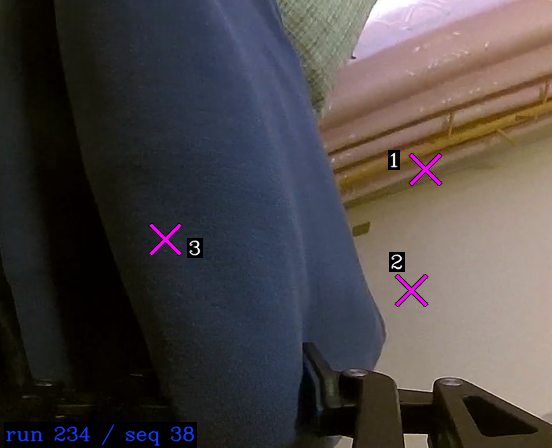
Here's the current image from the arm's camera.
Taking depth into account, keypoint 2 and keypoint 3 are 5 feet apart.
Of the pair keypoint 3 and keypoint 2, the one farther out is keypoint 2.
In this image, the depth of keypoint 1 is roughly 6 feet.
